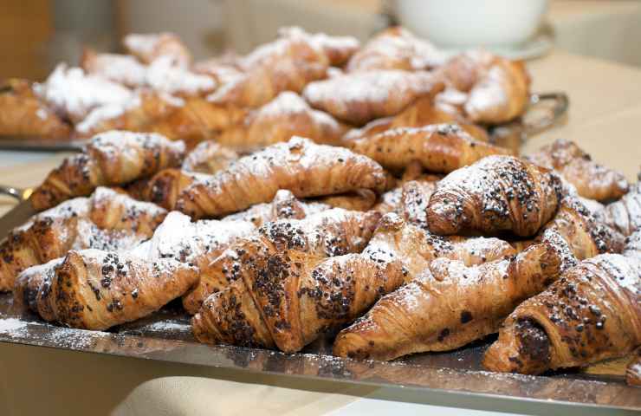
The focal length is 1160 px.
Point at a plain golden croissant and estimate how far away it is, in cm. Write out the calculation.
Pixel: (448, 305)
Opposite edges: (333, 352), (559, 262)
Span in pixels = sqrt((559 - 333)^2 + (352 - 262)^2) = 243 px
True span ≈ 13.0 cm
Distance = focal length * true span / span in pixels = 1160 * 13.0 / 243 = 62.1 cm
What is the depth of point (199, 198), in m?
0.72
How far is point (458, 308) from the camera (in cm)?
62.0
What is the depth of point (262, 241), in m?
0.65
